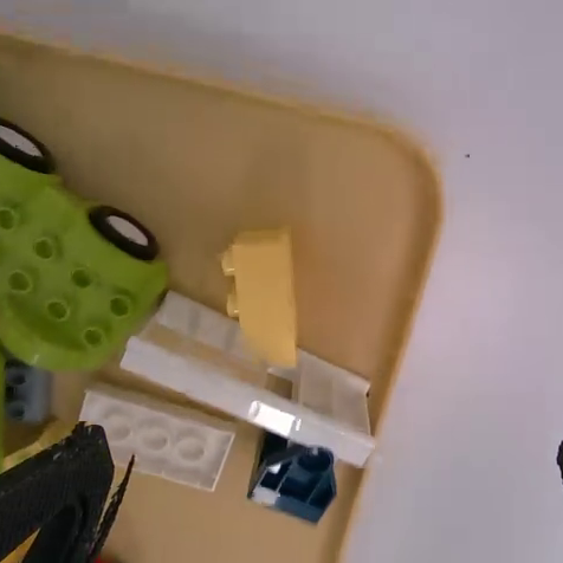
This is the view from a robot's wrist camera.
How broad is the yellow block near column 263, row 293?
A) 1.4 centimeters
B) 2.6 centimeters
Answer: B
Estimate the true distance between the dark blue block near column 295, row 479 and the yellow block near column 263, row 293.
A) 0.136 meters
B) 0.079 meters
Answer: B
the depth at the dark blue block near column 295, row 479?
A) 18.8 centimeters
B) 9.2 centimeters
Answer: A
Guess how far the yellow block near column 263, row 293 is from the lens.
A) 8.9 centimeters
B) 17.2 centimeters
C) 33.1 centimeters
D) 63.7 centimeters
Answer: B
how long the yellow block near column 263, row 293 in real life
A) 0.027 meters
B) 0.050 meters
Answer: B
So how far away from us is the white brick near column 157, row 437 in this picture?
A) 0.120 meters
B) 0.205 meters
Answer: B
